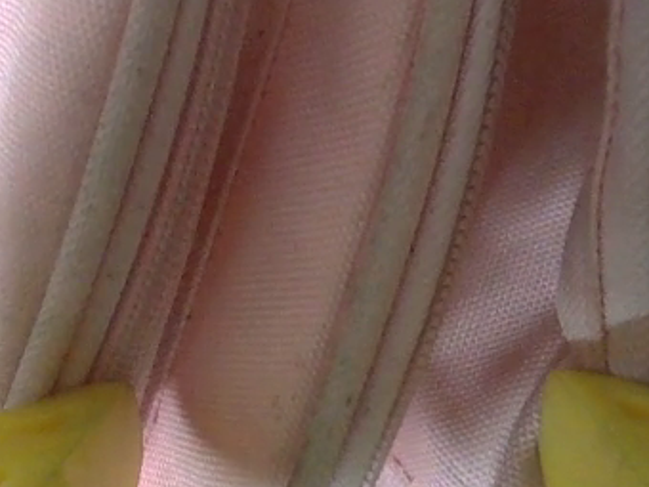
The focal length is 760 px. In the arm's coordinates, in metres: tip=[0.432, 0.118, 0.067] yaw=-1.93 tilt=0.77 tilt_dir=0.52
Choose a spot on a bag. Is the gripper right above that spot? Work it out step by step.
Bag: pixel (317, 58)
Going straight down, the gripper lands at: (336, 416)
Offset right in the picture ≈ 0.001 m
Offset up in the picture ≈ 0.044 m
Picture right, in the arm's axes = (cos(yaw), sin(yaw)) = (cos(-1.93), sin(-1.93)) = (-0.352, -0.936)
Picture up, in the arm's axes = (-sin(yaw), cos(yaw)) = (0.936, -0.352)
Move = offset right × picture right + offset up × picture up = 0.001 × (-0.352, -0.936) + 0.044 × (0.936, -0.352) = (0.041, -0.016) m
Goal = tip + move = (0.432, 0.118) + (0.041, -0.016) = (0.473, 0.102) m
Distance to move = √(0.041² + (-0.016)²) = 0.044 m
Lined up (within 0.02 m)? 0.044 ≥ 0.02, so no
